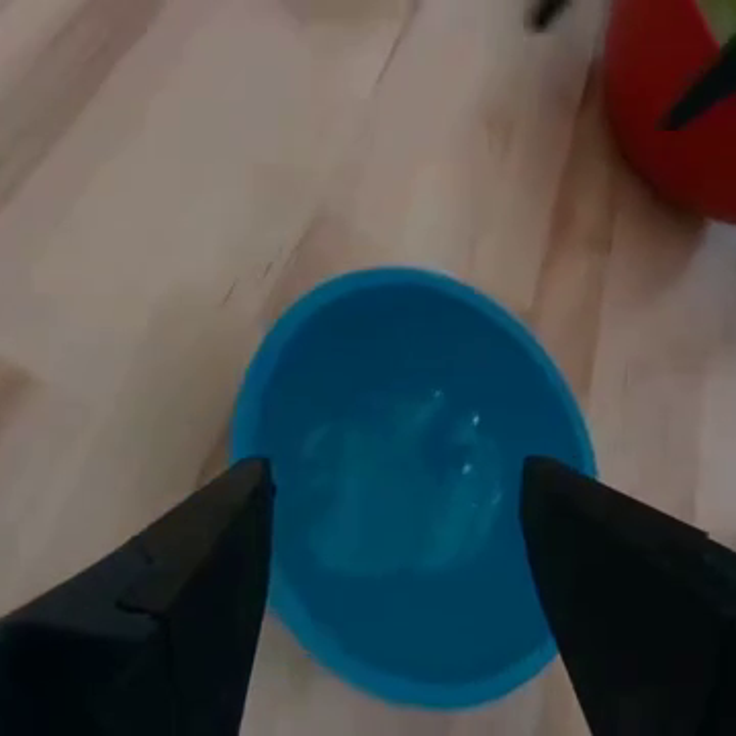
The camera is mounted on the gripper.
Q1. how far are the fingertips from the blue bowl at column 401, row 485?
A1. Around 18.7 cm, I'd say.

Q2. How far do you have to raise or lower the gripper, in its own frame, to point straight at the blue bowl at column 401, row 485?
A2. It's 9.1 cm down.

